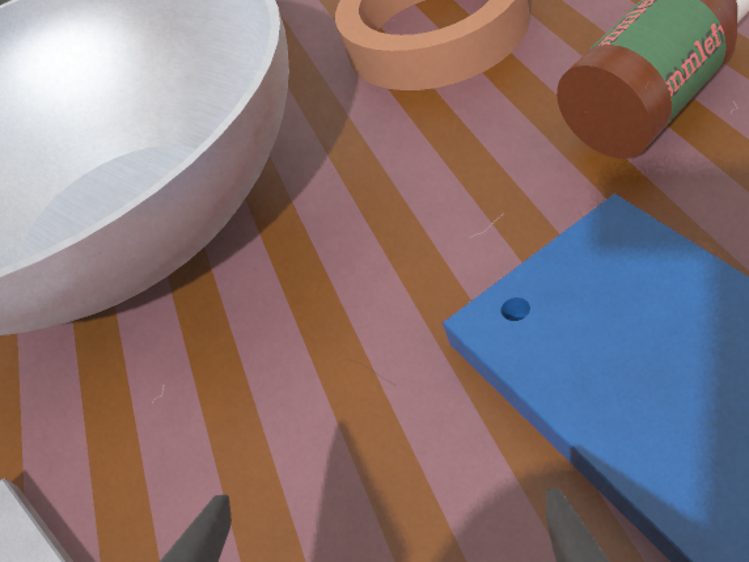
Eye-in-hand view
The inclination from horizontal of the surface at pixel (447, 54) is 90 deg.
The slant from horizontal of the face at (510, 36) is 90 deg.
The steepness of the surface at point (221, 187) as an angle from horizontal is 70 deg.
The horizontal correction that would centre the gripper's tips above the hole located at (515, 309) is 9.0 centimeters.
